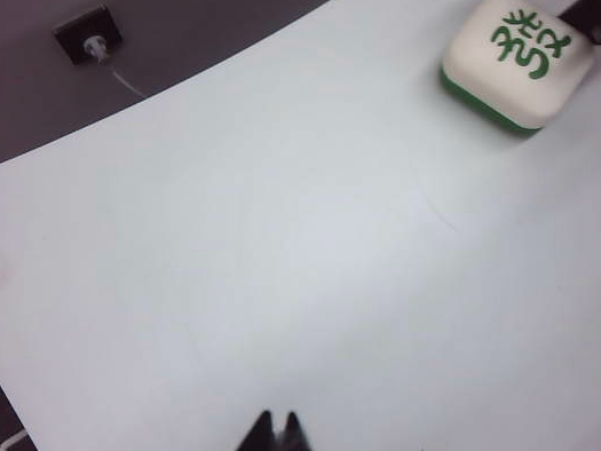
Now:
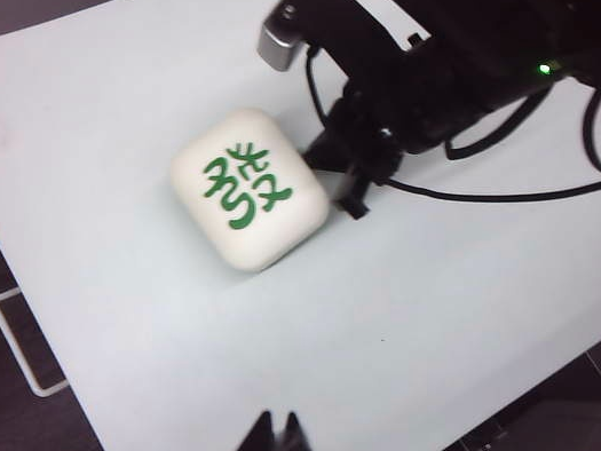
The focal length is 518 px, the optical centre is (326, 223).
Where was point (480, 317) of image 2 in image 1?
[524, 412]
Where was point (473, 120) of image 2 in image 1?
moved
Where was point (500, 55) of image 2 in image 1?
moved
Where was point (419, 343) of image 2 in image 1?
[463, 450]
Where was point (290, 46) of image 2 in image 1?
moved
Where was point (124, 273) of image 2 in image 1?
[139, 406]
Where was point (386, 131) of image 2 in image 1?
moved
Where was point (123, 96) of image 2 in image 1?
[124, 215]
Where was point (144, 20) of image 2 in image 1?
[141, 134]
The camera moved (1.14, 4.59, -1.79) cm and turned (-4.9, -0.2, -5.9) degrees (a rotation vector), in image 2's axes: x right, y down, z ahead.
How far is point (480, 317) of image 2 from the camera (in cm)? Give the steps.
Match in image 1: (524, 412)
Lens distortion: small
Corrected for the turn = (524, 412) rotated by (4.9, 0.2, 5.9) degrees = (503, 382)
Disparity in y = 382 - 317 = 65 px
Pixels from centre = 382 - 223 = 159 px
Depth = (focal length * move down - pixels from centre * move ahead) / disparity = (518 * 4.59 - 159 * (-1.79)) / 65 = (2377.62 - (-284.61)) / 65 = 2662.23 / 65 = 41.0 cm
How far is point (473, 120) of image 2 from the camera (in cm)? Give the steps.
Match in image 1: it moved, so can't triangulate
Estimated depth ≈ 28.9 cm
